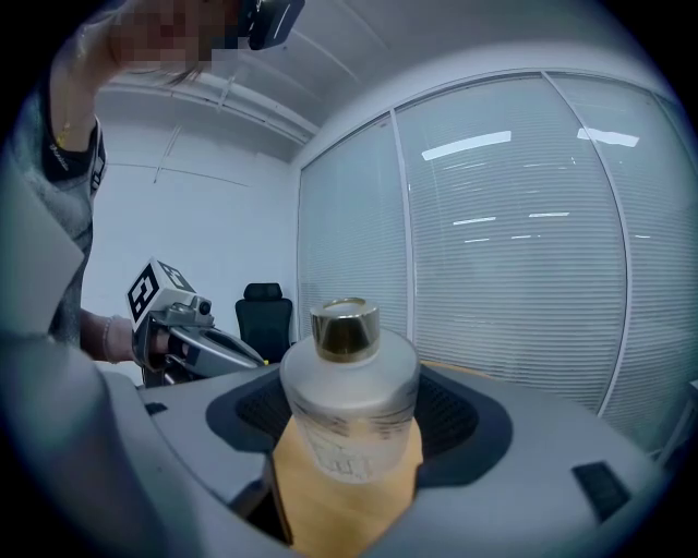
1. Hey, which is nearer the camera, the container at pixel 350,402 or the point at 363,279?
the container at pixel 350,402
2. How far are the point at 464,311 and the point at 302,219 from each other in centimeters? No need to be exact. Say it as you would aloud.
one hundred forty-eight centimetres
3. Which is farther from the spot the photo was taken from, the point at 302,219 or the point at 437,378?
the point at 302,219
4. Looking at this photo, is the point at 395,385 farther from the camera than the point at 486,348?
no
